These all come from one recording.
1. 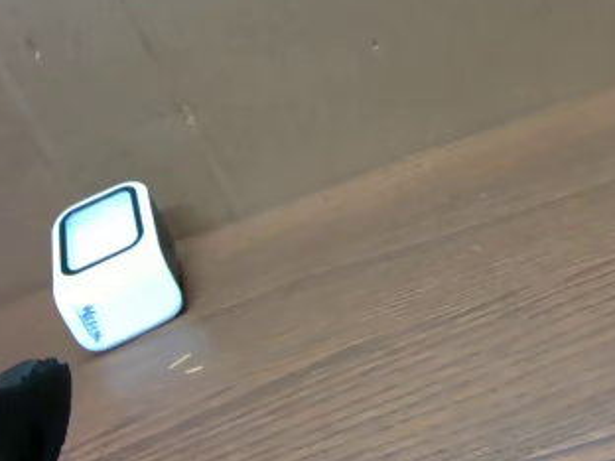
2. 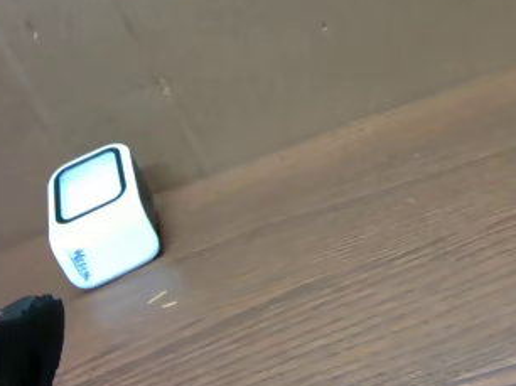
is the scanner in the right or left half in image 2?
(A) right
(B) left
(B) left

